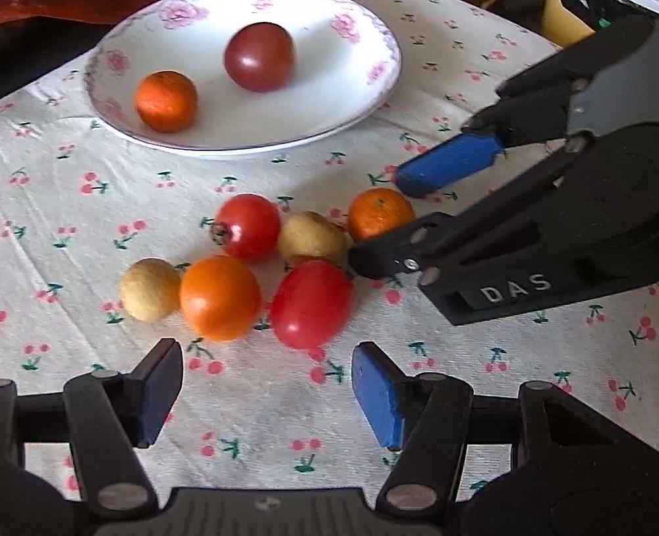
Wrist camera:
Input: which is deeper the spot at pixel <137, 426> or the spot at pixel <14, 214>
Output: The spot at pixel <14, 214> lies farther out.
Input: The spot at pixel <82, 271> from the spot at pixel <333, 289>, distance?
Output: My estimate is 0.111 m.
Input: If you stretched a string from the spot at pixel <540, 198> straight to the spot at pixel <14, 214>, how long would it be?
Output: Around 0.232 m, point to point.
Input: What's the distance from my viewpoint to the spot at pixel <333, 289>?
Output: Estimated at 0.177 m.
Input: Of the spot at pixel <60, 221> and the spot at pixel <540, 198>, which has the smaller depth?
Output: Going with the spot at pixel <540, 198>.
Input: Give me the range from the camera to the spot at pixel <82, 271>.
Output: That's 0.196 m.
